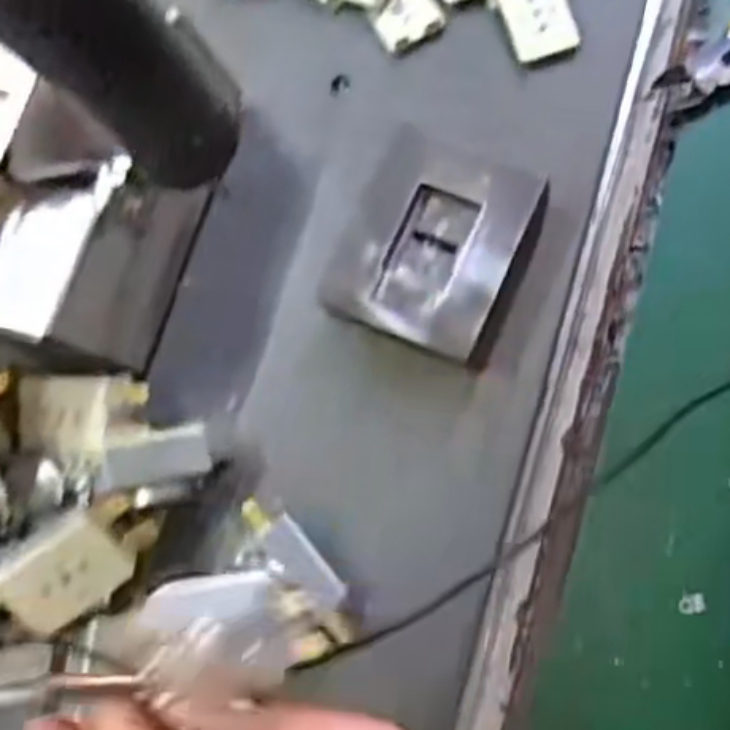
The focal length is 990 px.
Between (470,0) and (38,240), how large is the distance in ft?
0.659

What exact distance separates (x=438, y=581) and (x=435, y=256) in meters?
0.123

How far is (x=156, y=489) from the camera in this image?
0.372 meters

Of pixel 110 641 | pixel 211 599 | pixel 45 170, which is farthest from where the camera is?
pixel 110 641

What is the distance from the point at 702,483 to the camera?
0.400m

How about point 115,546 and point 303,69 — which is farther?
point 303,69

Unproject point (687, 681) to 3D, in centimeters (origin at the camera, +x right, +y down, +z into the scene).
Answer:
(12.8, 12.5, 39.0)

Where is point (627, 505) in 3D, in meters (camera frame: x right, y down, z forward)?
(0.108, 0.058, 0.403)

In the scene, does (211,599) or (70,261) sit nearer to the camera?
(211,599)

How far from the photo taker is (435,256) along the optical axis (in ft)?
1.275

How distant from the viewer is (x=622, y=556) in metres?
0.401

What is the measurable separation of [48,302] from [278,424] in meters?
0.104

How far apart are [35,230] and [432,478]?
167 millimetres

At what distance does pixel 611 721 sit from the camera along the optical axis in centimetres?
39.3

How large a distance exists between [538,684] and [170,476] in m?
0.163

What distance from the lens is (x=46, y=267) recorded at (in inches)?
13.79

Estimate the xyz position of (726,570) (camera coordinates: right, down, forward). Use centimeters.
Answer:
(14.5, 8.3, 39.2)

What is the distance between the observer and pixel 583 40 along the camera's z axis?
40.6 centimetres

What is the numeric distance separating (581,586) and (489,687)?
53mm

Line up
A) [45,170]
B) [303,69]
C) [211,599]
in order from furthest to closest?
1. [303,69]
2. [45,170]
3. [211,599]

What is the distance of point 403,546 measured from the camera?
1.268 feet

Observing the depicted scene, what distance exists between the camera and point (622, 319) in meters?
0.430

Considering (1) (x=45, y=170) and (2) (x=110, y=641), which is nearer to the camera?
(1) (x=45, y=170)
